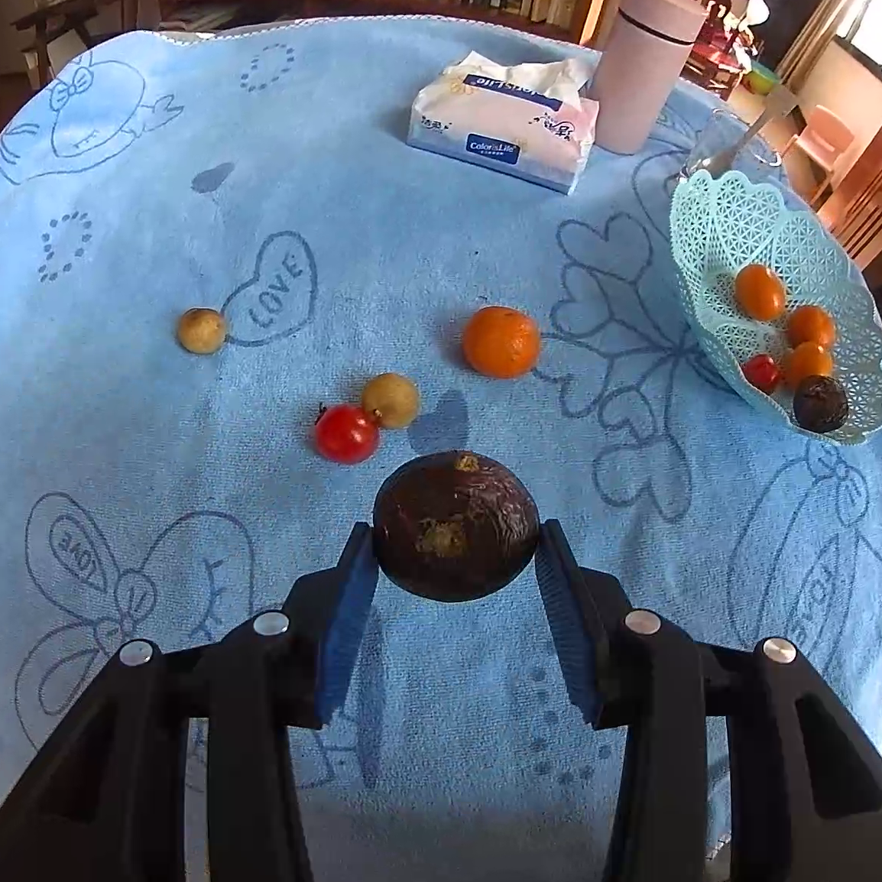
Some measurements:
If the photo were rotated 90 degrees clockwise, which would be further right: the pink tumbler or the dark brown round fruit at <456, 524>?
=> the pink tumbler
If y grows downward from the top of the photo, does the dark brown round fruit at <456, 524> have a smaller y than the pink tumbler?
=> no
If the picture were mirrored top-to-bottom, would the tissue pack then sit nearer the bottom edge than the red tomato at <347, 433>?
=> yes
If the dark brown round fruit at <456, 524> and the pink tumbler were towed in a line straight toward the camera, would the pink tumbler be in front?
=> no
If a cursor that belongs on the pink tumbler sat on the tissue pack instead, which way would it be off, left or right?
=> left
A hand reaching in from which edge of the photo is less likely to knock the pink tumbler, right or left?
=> left
